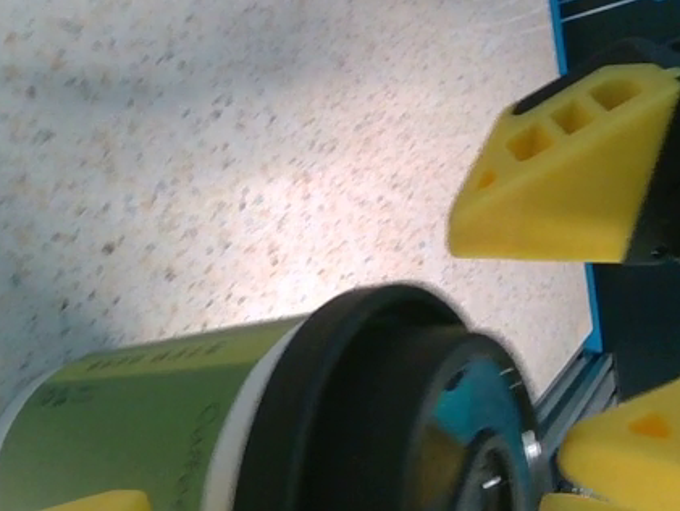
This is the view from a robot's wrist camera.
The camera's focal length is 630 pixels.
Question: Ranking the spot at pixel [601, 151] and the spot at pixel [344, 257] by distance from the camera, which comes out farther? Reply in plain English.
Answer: Given the spot at pixel [601, 151] and the spot at pixel [344, 257], the farther one from the lens is the spot at pixel [344, 257].

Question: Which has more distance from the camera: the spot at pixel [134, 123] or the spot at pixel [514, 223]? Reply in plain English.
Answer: Depth comparison of the spot at pixel [514, 223] and the spot at pixel [134, 123]: the farther is the spot at pixel [134, 123].

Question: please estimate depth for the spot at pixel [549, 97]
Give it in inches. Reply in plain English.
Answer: The camera sees the spot at pixel [549, 97] at a depth of 6.5 inches.

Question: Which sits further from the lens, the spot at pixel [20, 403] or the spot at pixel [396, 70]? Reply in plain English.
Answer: Comparing how far the spot at pixel [396, 70] and the spot at pixel [20, 403] are from the camera, the farther is the spot at pixel [396, 70].

